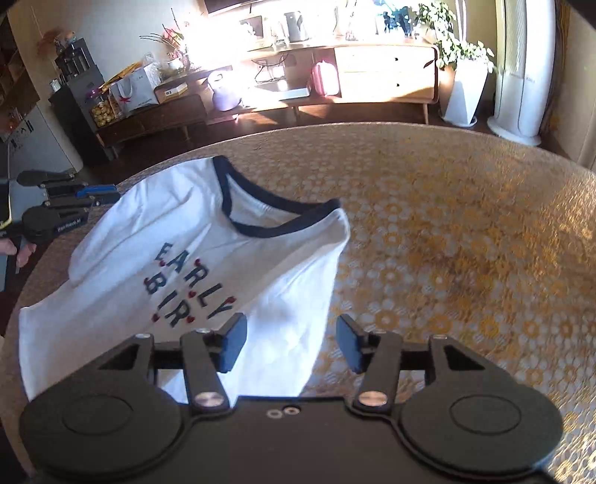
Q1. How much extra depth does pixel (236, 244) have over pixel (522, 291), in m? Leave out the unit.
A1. 0.10

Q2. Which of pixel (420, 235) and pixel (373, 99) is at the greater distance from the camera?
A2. pixel (373, 99)

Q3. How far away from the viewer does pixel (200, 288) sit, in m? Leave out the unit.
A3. 0.26

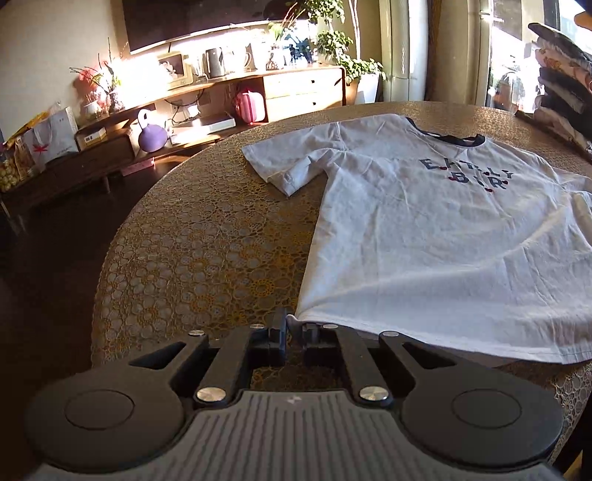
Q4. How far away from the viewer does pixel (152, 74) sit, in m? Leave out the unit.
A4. 1.38

